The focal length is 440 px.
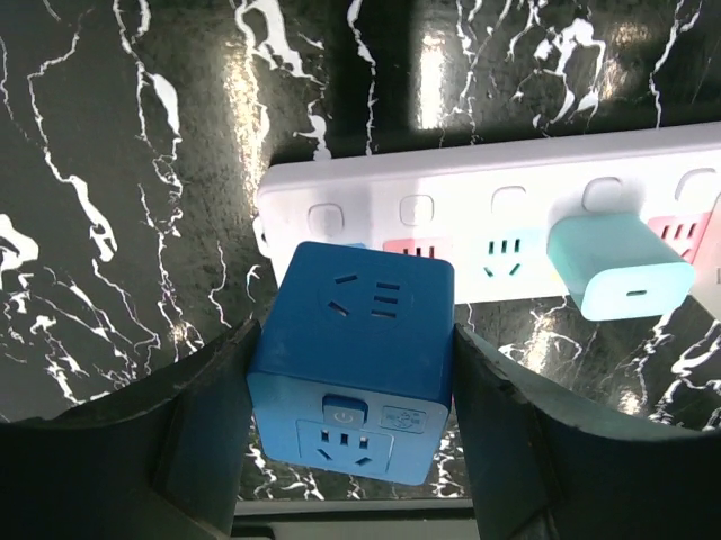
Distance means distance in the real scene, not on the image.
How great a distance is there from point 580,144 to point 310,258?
0.136 meters

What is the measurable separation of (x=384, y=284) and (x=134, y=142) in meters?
0.152

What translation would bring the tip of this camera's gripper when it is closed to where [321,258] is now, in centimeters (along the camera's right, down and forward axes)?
(-1.2, -2.5, 0.2)

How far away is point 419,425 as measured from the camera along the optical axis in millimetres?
122

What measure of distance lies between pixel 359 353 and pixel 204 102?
0.481ft

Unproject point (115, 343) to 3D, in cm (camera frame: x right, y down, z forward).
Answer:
(-16.5, 4.6, 29.1)

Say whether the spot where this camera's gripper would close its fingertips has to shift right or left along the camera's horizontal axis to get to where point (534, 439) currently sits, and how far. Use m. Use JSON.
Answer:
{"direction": "right", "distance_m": 0.033}

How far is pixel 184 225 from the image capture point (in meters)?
0.239

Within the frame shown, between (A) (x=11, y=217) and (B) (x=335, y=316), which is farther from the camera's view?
(A) (x=11, y=217)

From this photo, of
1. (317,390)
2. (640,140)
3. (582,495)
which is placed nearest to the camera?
(582,495)

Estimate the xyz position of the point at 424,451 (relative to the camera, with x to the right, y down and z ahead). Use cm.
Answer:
(1.8, 5.2, 12.9)

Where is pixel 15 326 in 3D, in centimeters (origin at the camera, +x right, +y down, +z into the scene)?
(-22.5, 3.4, 28.1)

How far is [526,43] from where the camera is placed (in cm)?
18.8

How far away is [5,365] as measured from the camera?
0.302 meters

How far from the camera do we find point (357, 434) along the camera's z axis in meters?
0.128

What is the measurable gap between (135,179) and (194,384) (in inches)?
6.83

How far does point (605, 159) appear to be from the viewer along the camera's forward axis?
0.616ft

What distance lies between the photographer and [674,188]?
195 millimetres

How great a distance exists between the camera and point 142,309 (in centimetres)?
27.4

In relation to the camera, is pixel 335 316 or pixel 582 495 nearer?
pixel 582 495

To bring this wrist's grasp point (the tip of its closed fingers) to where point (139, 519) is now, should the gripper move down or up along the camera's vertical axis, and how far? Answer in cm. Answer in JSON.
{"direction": "down", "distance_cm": 1.9}

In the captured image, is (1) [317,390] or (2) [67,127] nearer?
(1) [317,390]

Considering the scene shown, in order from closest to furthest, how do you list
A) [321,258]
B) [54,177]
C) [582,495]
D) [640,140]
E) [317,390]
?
[582,495]
[317,390]
[321,258]
[640,140]
[54,177]

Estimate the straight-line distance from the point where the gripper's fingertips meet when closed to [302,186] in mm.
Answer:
77

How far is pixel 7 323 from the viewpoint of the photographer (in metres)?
0.280

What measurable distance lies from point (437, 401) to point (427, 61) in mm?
148

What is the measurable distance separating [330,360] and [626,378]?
28.5cm
